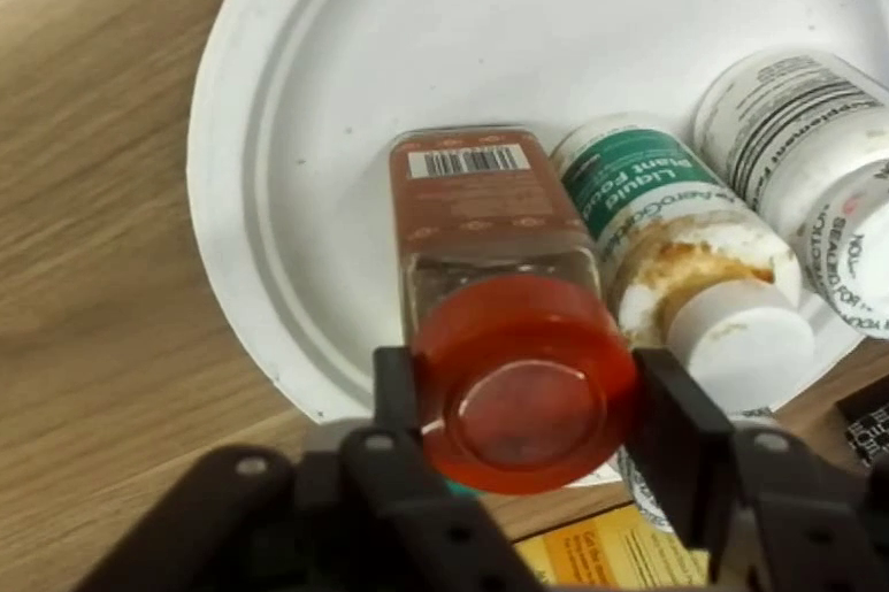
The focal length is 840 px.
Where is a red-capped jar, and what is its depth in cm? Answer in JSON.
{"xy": [523, 362], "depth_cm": 15.2}
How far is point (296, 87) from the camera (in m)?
0.23
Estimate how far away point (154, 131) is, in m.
0.24
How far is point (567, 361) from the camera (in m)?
0.15
